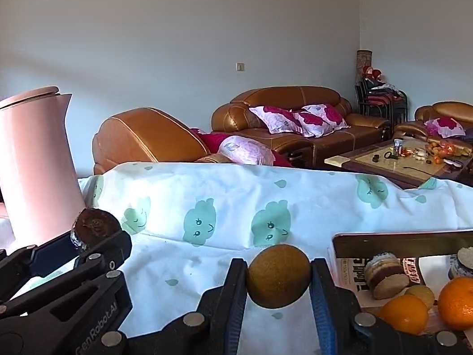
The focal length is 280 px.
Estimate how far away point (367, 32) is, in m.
3.906
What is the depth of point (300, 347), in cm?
18.2
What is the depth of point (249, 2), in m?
2.513
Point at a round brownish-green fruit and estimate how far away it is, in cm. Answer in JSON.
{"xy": [278, 276], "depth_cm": 10.8}
